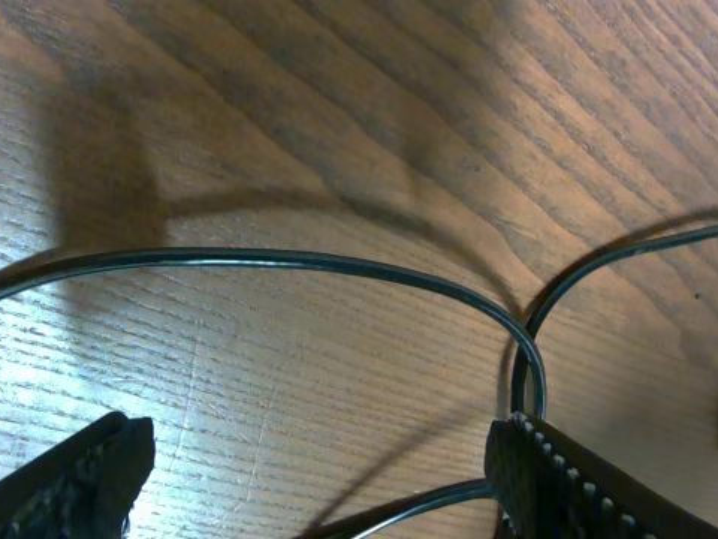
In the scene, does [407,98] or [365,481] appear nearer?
[407,98]

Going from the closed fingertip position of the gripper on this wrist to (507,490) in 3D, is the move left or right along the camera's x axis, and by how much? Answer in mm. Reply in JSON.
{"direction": "right", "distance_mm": 38}

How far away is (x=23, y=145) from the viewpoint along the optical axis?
4.07 inches

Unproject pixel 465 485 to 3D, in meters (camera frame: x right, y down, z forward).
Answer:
(0.040, 0.082, 0.187)

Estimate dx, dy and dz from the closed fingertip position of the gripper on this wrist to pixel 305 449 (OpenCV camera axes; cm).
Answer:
(-0.9, 2.4, 6.0)

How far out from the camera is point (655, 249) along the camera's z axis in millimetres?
192

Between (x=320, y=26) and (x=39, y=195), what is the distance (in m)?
0.080

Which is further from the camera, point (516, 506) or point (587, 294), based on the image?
point (587, 294)

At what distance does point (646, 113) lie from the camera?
174 mm

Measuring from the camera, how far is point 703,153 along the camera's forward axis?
190 mm

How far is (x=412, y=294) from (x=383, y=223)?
25 mm

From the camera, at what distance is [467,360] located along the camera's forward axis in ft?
0.562

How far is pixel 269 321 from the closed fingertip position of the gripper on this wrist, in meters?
0.051

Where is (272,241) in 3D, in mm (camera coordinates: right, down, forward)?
(-24, -8, 133)

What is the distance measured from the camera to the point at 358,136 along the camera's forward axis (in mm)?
135

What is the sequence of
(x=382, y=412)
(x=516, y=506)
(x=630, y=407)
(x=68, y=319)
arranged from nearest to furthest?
1. (x=516, y=506)
2. (x=68, y=319)
3. (x=382, y=412)
4. (x=630, y=407)

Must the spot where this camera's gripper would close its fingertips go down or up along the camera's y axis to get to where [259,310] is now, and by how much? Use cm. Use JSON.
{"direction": "up", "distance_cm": 2.2}

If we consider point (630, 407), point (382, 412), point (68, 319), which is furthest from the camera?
point (630, 407)

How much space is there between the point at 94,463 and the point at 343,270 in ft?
0.272

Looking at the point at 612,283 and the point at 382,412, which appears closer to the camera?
the point at 382,412

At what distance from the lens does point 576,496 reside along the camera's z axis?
0.241 feet

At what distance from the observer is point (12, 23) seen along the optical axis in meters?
0.097

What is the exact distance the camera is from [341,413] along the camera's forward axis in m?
0.157

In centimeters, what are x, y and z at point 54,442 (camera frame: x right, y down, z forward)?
(-8.1, 4.6, 12.3)

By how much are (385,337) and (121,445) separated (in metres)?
0.087

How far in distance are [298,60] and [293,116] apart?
14mm

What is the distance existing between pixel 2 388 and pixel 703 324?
0.849 feet
